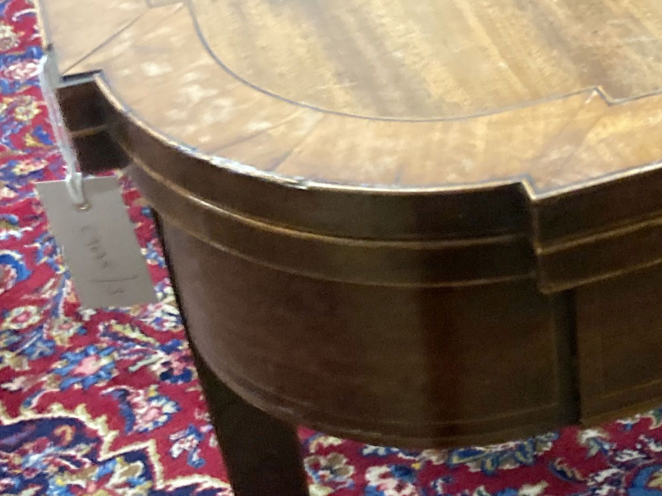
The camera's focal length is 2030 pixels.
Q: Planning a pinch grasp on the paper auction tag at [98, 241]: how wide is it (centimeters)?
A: ~4.6 centimeters
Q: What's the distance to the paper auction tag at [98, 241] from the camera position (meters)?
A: ~1.277 meters
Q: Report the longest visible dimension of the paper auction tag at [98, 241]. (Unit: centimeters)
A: ~8.9 centimeters
